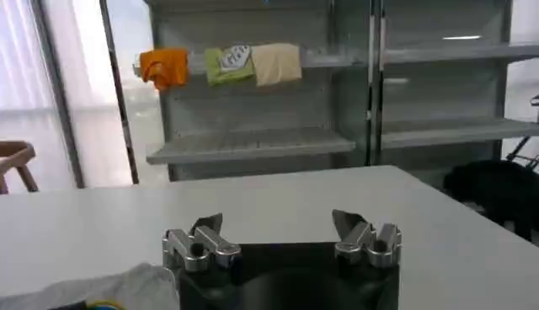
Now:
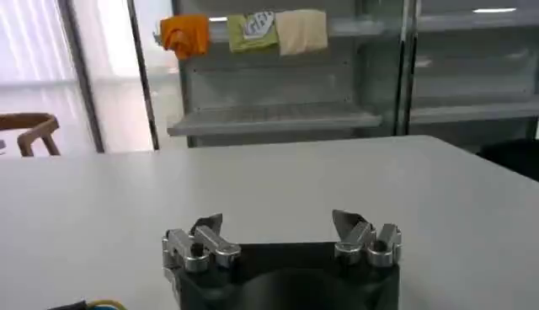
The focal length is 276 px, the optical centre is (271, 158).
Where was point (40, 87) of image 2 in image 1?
[19, 114]
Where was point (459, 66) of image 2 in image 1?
[427, 93]
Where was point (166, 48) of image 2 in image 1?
[145, 80]
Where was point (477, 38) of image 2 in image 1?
[442, 67]
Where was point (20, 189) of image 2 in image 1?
out of view
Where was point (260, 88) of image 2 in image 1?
[240, 114]
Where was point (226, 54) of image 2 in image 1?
[204, 85]
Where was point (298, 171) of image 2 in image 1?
[266, 207]
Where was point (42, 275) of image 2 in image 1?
out of view
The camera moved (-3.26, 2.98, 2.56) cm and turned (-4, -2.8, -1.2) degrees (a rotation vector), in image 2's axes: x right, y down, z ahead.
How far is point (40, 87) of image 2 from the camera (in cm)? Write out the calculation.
Same point in image 1: (19, 114)
Lens distortion: small
Corrected for the turn = (19, 114) rotated by (4, 2.8, 1.2) degrees = (41, 91)
Shift in y = 91 − 87 = 4 px, too small to triangulate
Depth ≈ 169.1 cm
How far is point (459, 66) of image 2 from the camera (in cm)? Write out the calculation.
Same point in image 1: (427, 93)
Lens distortion: small
Corrected for the turn = (427, 93) rotated by (4, 2.8, 1.2) degrees = (450, 74)
Shift in x = 450 − 459 = -9 px, too small to triangulate
Depth ≈ 147.6 cm
